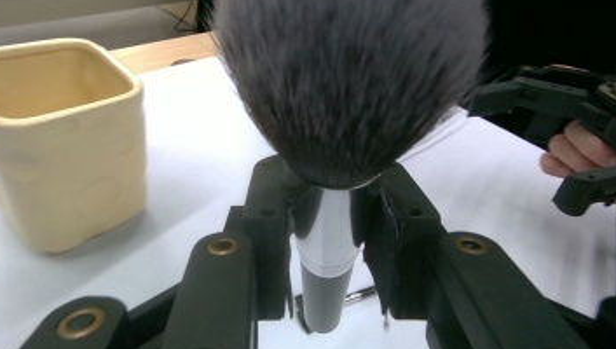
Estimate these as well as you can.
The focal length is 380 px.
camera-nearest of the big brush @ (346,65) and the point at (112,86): The big brush @ (346,65)
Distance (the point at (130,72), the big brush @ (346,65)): 20cm
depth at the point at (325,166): 7cm
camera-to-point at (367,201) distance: 9cm
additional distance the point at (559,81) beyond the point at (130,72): 8cm
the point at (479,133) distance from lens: 50cm
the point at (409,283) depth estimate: 8cm
